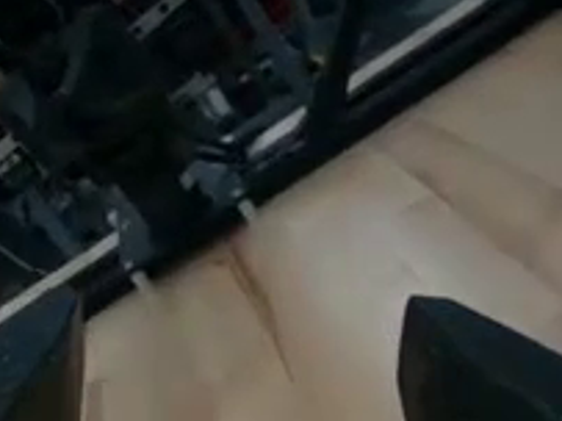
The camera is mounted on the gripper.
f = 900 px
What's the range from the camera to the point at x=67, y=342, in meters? Somewhere near 0.089 m.
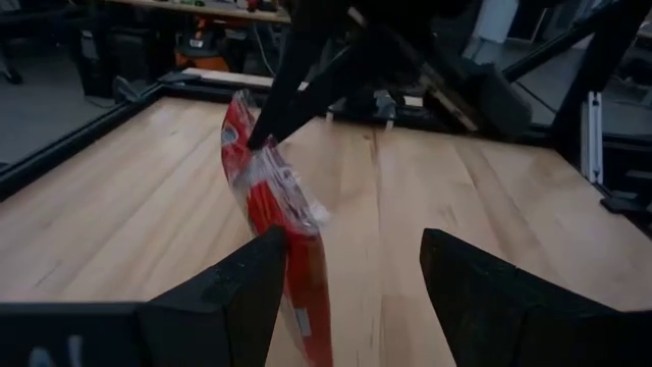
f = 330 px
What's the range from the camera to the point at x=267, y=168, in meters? Somewhere near 0.133 m.
